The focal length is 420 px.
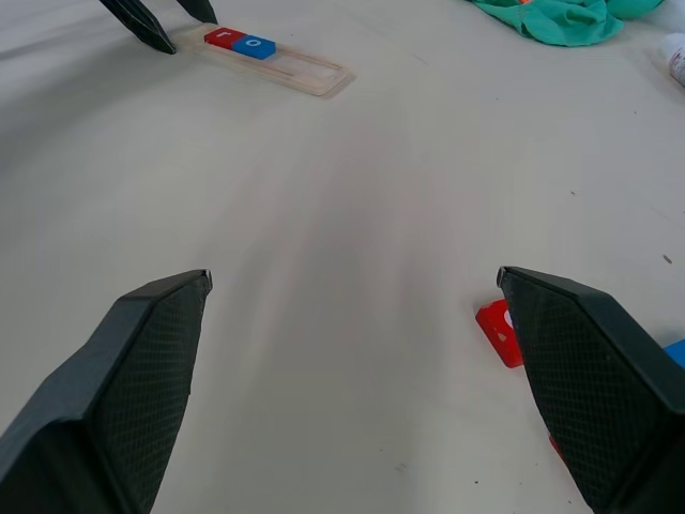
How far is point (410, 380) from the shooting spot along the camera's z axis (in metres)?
0.188

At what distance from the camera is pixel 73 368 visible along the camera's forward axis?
0.060m

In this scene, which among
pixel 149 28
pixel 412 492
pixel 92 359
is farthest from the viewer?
pixel 149 28

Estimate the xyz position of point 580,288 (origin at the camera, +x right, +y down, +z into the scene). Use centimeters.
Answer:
(4.6, 0.6, 7.8)

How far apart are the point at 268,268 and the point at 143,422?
0.166 metres

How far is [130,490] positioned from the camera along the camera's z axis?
2.44 inches

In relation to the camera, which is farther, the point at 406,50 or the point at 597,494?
the point at 406,50

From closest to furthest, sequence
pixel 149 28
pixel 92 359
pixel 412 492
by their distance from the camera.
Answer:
pixel 92 359 < pixel 412 492 < pixel 149 28

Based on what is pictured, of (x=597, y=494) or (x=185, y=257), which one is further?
(x=185, y=257)

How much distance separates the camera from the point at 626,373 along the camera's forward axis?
61 mm

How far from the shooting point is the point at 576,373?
2.80 inches

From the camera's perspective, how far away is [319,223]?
10.33 inches

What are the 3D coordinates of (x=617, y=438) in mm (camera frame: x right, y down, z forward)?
(42, 27, 62)

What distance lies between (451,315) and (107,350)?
0.181m

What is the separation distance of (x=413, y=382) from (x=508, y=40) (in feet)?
1.524

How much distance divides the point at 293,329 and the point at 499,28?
49.6 cm

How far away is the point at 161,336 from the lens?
0.072 meters

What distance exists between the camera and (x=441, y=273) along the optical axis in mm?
237

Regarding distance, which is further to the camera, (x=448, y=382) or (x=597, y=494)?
(x=448, y=382)

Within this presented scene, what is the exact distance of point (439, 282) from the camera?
0.232 metres

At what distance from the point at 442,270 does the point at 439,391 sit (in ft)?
0.250

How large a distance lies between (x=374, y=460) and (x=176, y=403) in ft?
0.357

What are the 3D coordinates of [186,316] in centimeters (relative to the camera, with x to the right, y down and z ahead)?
(-3.1, 1.2, 8.7)
